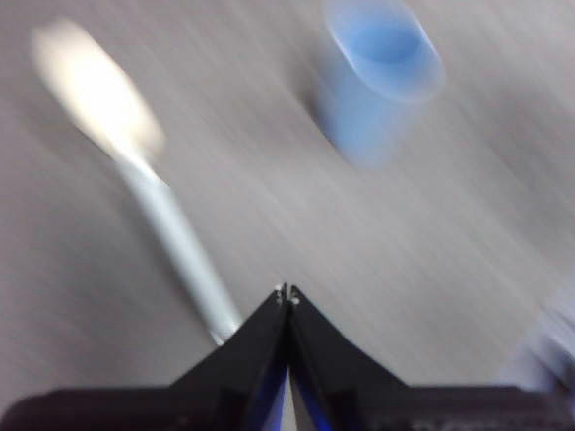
**Question:** Figure out whether the point at (421,428) or the brush at (166,230) is nearer the camera.
**Answer:** the point at (421,428)

**Question:** From where this photo was taken, how far away is the point at (375,296)?
**Answer:** 381 mm

**Question:** Range to the point at (105,296)?
**Answer:** 353 mm

**Question:** please estimate depth for the point at (246,166)
**Answer:** 430 mm

**Question:** Is the distance from the camera to the point at (183,72) smaller than the distance from the camera to the point at (248,240)? (yes/no)
**Answer:** no

**Question:** What depth does the camera see the point at (358,279) at?
**Answer:** 386 mm

